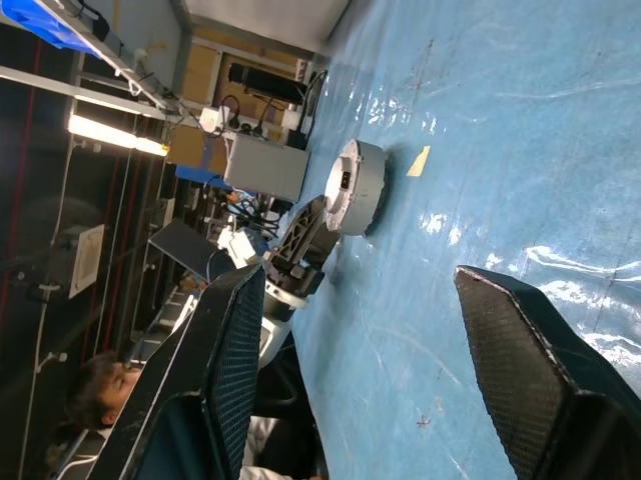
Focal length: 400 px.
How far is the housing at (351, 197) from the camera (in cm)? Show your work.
Real size ≈ 8.4 cm
Edge pixels: (341, 234), (367, 143)
Size in pixels = √((367 − 341)² + (234 − 143)²) = 95 px
Distance from the camera = focal length × real size / size in pixels = 400 × 8.4 / 95 = 35.4 cm
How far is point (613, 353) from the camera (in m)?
0.123
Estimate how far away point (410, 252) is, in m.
0.286
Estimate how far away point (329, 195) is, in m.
0.378
